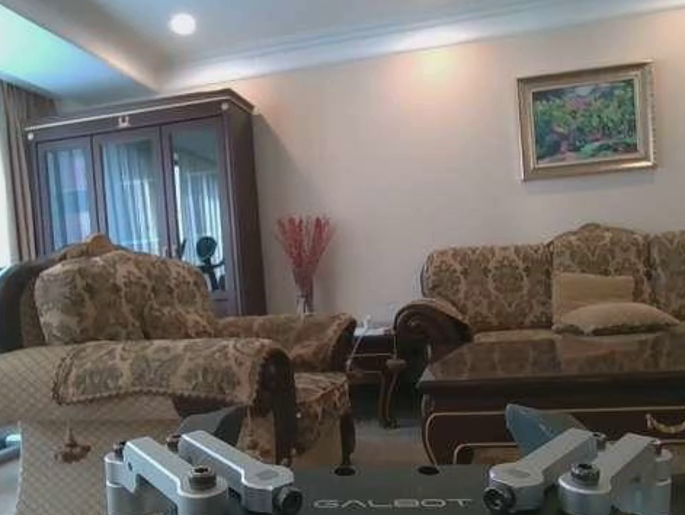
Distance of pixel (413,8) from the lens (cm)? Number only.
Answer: 375.7
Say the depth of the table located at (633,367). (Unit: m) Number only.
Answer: 1.596
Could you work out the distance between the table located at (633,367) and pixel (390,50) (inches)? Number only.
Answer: 115.2
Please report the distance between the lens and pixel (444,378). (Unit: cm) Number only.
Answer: 164.8
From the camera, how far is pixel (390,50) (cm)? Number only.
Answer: 392.1
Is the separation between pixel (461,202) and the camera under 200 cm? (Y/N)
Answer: N.
